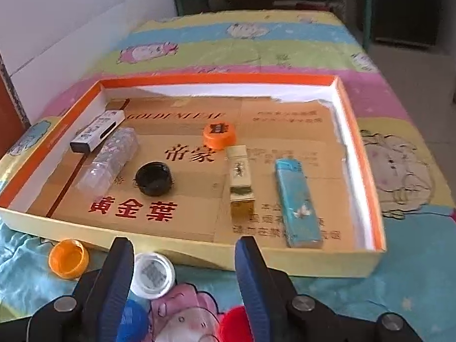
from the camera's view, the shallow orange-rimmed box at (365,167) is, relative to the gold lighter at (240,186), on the right.
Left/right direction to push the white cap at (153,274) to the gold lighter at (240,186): right.
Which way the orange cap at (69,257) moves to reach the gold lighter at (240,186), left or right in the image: right.
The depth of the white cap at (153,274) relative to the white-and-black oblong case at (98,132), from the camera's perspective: closer.
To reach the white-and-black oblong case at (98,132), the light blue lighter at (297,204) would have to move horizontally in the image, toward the left.
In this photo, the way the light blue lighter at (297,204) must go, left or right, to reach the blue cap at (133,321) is left.
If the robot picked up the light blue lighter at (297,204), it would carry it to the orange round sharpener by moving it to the left in the frame.
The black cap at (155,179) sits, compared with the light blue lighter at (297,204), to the left in the photo.
